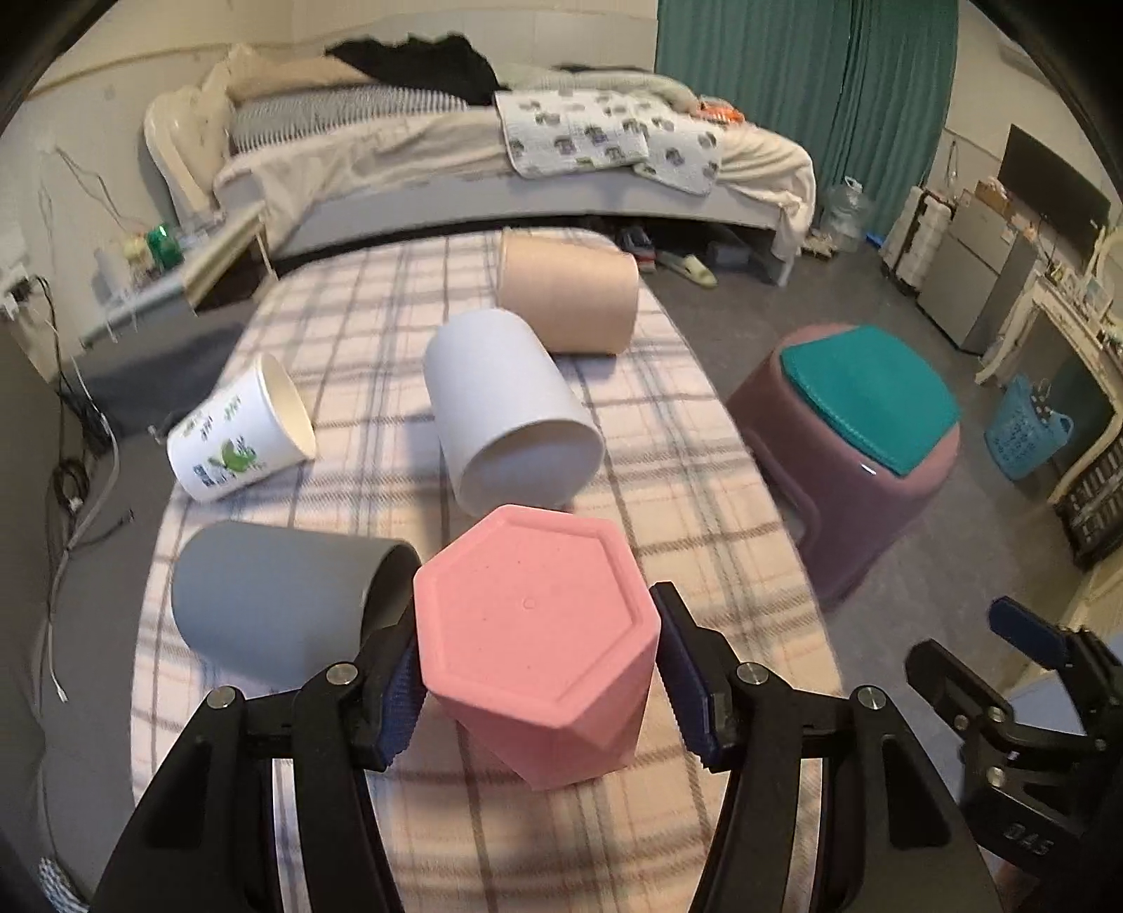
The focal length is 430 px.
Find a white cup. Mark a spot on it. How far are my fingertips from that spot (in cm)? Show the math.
Where the fingertips would meet: at (543, 594), depth ~ 13.1 cm
White cup: at (504, 415), depth ~ 17.1 cm
Forward = object depth - fingertip depth = 17.1 - 13.1 = 4.0 cm
Right of the fingertips ~ -1.6 cm
Down from the fingertips ~ -6.1 cm
Total distance = sqrt(forward**2 + right**2 + down**2) = sqrt(4.0**2 + (-1.6)**2 + (-6.1)**2) = 7.5 cm
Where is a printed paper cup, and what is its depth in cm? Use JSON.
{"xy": [238, 436], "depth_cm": 18.8}
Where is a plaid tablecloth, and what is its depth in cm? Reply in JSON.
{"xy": [653, 492], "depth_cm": 23.1}
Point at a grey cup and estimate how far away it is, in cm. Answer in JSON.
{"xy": [273, 598], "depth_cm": 12.2}
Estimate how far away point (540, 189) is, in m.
1.033
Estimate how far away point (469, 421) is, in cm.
17.7
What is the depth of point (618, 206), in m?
1.109
